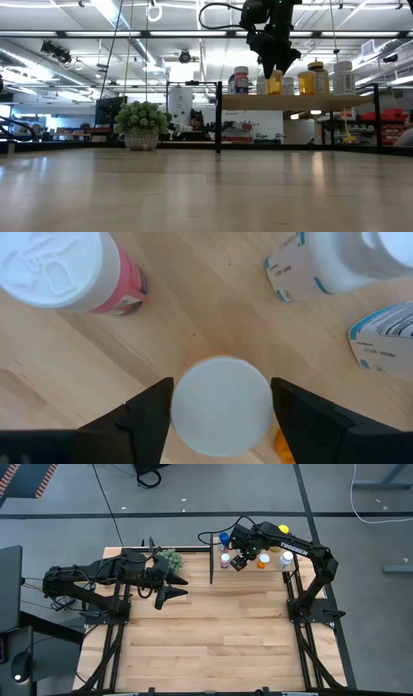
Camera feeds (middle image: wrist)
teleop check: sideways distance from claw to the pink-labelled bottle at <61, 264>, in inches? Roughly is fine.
2 in left, approximately.

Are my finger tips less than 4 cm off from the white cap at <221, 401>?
Yes

